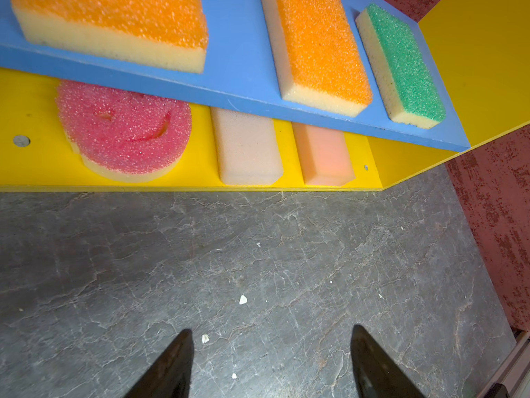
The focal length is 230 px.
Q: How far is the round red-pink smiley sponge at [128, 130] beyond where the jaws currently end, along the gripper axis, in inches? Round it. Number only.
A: 6
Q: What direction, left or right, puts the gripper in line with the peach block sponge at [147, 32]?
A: left
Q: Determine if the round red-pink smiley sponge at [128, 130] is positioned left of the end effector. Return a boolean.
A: true
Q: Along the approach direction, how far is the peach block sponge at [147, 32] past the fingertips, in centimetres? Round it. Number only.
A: 6
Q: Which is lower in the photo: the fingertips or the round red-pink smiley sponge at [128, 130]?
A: the fingertips
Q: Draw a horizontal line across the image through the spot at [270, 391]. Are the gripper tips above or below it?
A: above
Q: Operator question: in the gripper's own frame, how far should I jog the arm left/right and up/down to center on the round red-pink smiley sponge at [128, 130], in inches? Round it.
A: 5 left, 2 up
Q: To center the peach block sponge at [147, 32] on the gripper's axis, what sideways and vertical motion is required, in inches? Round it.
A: 2 left, 4 up
